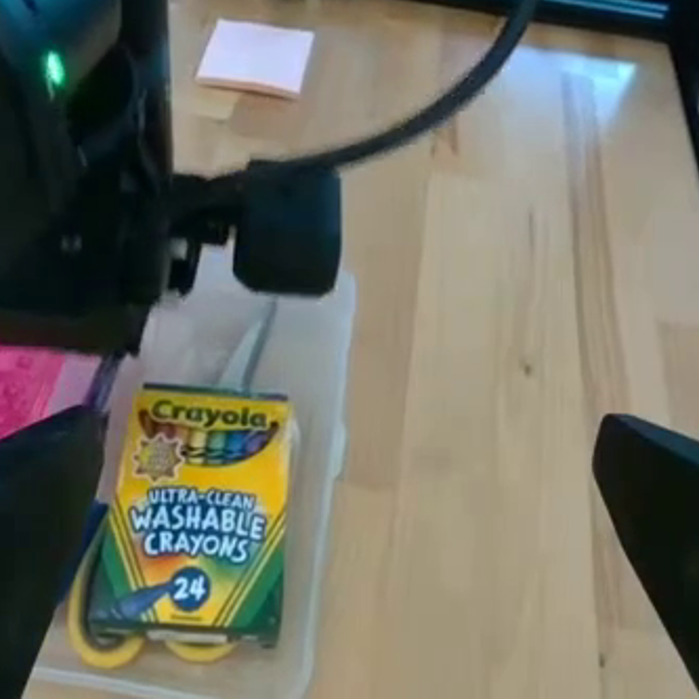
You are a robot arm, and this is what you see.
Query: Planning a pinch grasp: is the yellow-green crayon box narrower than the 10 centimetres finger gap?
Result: yes
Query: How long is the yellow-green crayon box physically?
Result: about 10.4 centimetres
